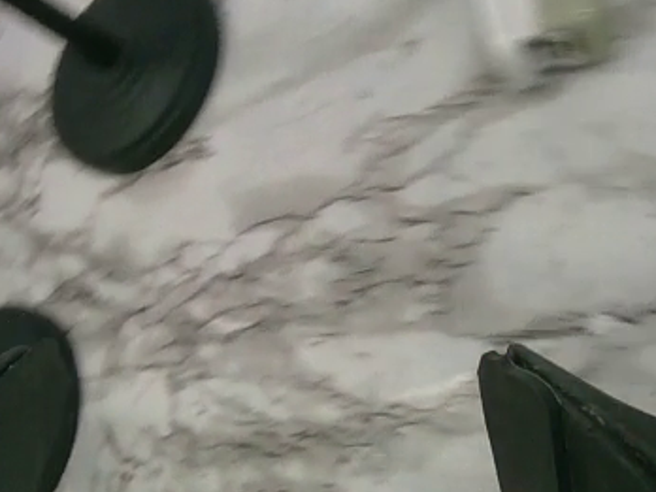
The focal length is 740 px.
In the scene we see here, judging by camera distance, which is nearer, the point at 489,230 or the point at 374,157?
the point at 489,230

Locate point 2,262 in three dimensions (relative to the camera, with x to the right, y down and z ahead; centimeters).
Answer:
(-18.2, 1.0, 40.7)

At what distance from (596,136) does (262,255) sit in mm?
137

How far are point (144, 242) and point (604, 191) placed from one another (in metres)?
0.21

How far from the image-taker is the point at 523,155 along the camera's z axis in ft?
0.85

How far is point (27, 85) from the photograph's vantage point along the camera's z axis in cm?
44.4

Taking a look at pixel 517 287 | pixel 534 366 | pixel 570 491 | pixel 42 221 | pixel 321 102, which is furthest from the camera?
pixel 42 221

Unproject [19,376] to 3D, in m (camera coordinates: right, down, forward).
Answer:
(-0.055, 0.023, 0.129)

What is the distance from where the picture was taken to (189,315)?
320 mm

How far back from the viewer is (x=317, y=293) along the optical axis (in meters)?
0.29

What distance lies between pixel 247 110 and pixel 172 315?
0.10 meters

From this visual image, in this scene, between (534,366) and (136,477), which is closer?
(534,366)

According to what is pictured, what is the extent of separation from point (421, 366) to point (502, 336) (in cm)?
3.0

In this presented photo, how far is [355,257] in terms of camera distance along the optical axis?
28.4 centimetres

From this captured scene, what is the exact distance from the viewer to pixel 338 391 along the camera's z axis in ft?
0.89

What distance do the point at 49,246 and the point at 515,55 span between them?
260 mm

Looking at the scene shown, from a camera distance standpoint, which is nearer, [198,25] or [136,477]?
[136,477]

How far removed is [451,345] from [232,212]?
0.12 m

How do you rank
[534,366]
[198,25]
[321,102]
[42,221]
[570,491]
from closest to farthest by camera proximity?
[570,491], [534,366], [321,102], [198,25], [42,221]

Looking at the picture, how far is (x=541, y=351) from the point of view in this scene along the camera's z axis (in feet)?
0.78

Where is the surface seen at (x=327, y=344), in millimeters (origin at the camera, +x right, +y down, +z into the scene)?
(-1, 37, 279)

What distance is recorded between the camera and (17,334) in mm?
358

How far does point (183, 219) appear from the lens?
1.112 feet
